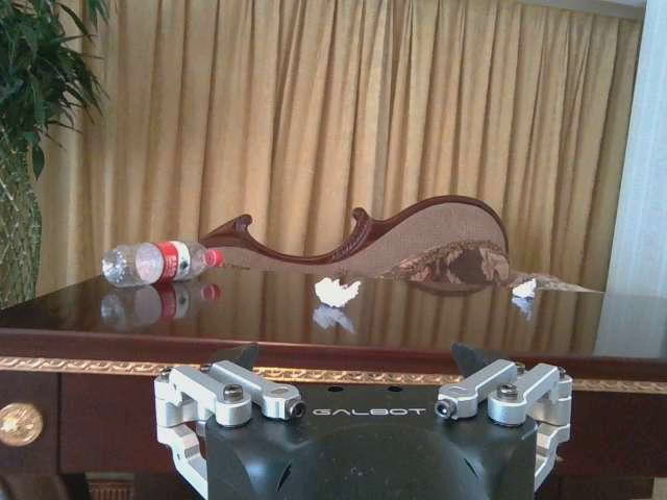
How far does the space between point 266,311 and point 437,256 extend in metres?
1.424

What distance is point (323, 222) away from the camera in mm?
2555

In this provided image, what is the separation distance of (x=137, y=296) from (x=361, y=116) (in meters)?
2.211

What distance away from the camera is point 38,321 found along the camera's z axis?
1.369 ft

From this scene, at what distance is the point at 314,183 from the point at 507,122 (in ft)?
4.319

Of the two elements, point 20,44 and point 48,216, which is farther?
point 48,216

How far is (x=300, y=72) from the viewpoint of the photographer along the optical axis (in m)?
2.460

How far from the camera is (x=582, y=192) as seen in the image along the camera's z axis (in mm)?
2787

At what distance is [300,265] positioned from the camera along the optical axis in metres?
1.970

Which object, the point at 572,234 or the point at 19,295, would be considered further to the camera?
the point at 572,234

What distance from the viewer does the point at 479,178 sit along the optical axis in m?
2.699

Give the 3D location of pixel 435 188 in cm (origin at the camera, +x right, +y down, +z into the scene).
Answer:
(63.6, -43.5, 265.4)

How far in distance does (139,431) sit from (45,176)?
2.472 metres

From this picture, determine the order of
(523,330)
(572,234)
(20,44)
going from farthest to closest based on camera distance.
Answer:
(572,234)
(20,44)
(523,330)

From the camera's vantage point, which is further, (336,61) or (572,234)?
(572,234)

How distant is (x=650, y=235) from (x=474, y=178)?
1002mm

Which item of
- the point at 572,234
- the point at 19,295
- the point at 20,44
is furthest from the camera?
the point at 572,234

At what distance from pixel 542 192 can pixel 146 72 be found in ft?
8.422

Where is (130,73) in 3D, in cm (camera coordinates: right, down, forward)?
(-117.0, -103.6, 231.9)

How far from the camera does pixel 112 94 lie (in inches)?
91.22

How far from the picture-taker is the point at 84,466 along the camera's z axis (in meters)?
0.420

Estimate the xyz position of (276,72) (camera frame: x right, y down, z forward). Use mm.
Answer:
(-353, -1079, 2414)

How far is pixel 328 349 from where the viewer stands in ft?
1.409
